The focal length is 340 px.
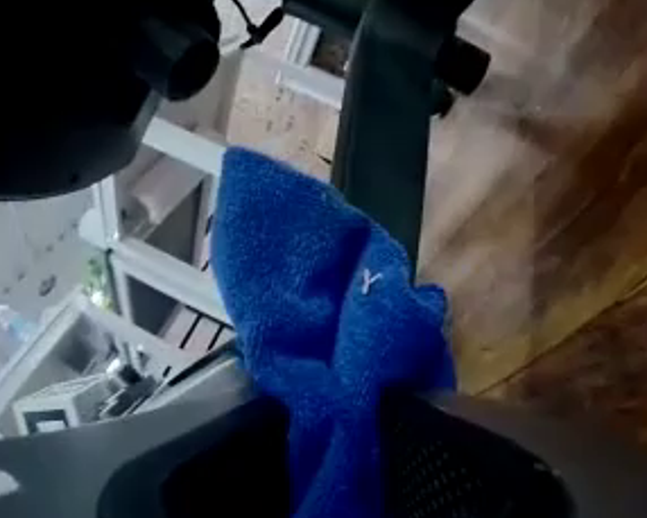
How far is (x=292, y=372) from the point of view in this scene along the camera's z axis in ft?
0.32

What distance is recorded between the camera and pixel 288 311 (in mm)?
102

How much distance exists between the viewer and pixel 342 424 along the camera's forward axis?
0.308ft

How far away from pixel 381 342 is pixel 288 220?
4.6 centimetres

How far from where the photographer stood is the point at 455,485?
0.07 meters

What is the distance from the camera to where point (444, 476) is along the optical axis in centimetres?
7.4

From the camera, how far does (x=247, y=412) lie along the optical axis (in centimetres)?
8.0

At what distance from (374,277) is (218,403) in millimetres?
56

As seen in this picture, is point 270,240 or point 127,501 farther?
point 270,240

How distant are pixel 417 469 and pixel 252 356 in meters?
0.06

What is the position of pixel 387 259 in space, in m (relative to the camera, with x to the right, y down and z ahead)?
(0.020, 0.000, 0.104)

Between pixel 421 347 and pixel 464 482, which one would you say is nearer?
pixel 464 482

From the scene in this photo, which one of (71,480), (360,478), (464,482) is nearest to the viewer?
(71,480)

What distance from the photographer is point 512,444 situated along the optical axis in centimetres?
5.6

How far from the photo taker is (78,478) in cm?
4.5

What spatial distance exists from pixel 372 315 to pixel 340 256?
20 mm

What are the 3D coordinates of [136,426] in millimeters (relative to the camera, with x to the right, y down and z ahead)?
(-39, 36, 65)

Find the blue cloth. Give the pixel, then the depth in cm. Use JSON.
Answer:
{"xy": [315, 324], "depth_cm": 10.2}
